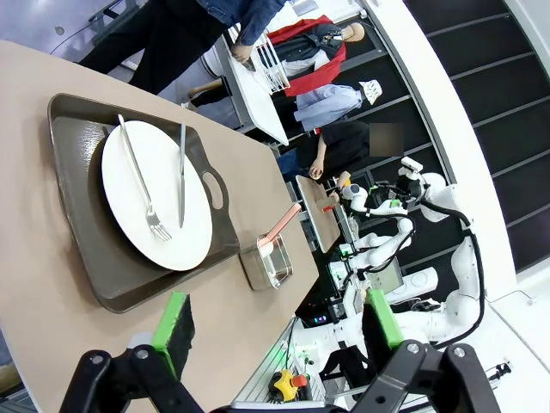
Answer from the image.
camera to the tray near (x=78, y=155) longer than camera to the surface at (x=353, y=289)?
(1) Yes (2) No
(2) No
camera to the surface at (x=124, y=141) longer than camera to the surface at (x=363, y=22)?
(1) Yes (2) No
(2) No
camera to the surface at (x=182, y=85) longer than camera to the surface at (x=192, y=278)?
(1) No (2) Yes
(2) Yes
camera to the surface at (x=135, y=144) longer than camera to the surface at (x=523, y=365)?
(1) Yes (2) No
(2) No
